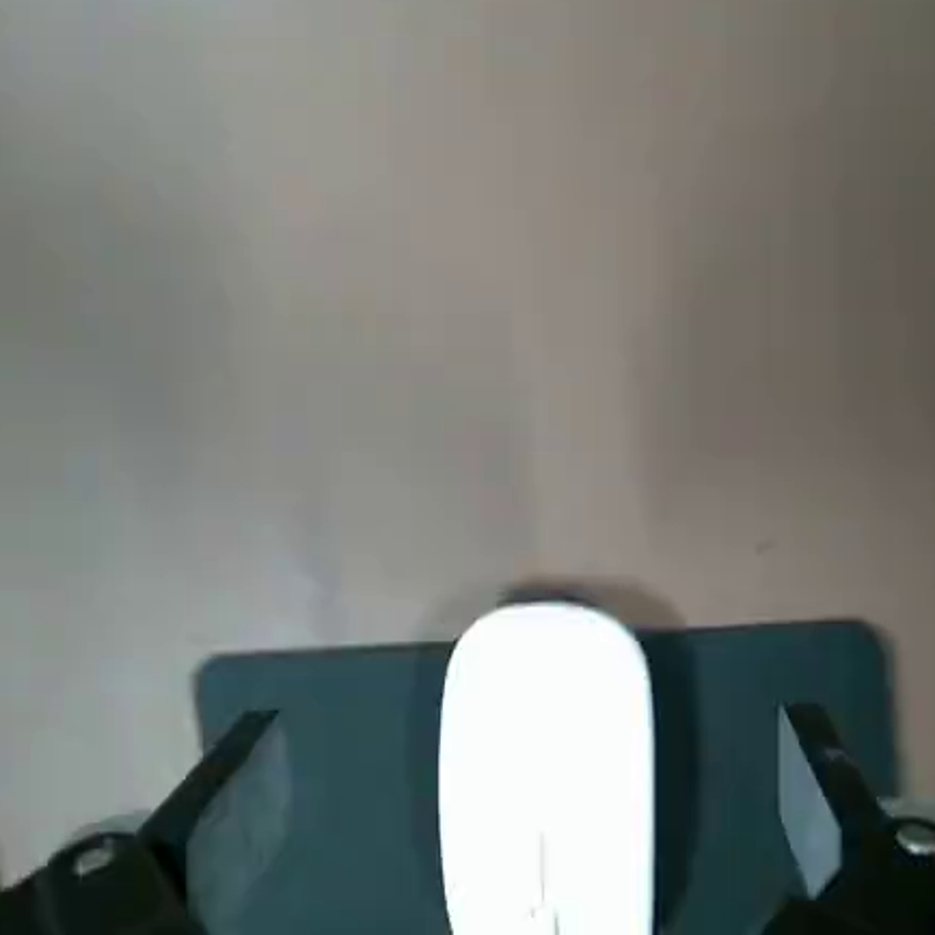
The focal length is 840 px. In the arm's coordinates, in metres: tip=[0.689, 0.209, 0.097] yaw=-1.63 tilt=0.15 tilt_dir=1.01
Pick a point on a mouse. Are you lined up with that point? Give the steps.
Mouse: pixel (547, 754)
Going straight down, the gripper lands at: (599, 592)
Gap right in the image: about -0.012 m
Gap up in the image: about -0.040 m
Image right, in the arm's axes = (cos(yaw), sin(yaw)) = (cos(-1.63), sin(-1.63)) = (-0.059, -0.998)
Image up, in the arm's axes = (-sin(yaw), cos(yaw)) = (0.998, -0.059)
Move = gap right * image right + gap up * image up = -0.012 * (-0.059, -0.998) + (-0.040) * (0.998, -0.059) = (-0.039, 0.014) m
Target = tip + move = (0.689, 0.209) + (-0.039, 0.014) = (0.650, 0.223) m
Distance to move = sqrt((-0.039)^2 + 0.014^2) = 0.041 m
Lined up (within 0.02 m)? 0.041 >= 0.02, so no
